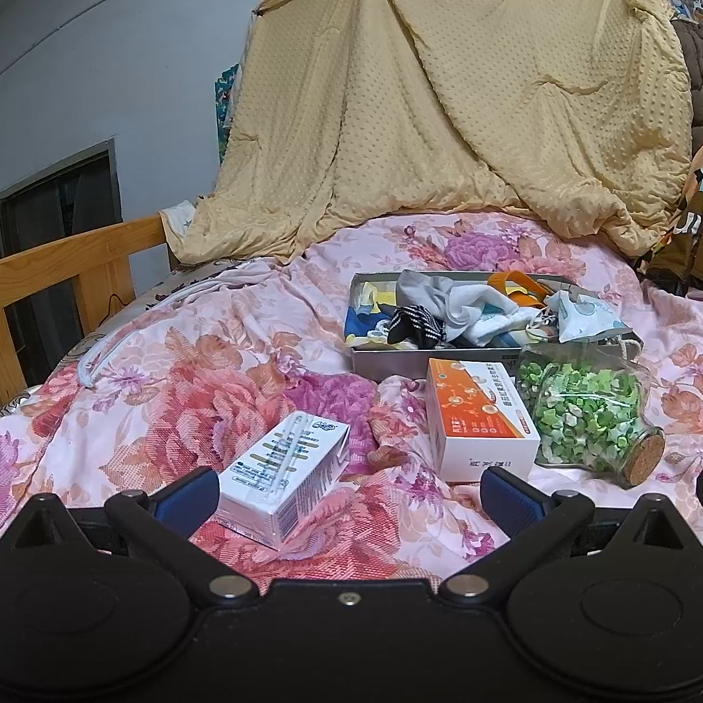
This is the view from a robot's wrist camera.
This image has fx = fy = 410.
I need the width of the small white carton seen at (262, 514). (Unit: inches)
2.5 inches
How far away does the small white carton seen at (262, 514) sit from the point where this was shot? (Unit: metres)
0.233 metres
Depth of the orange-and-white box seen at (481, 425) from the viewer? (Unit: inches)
12.0 inches
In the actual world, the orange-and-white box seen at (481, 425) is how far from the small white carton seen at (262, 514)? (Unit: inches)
7.0 inches
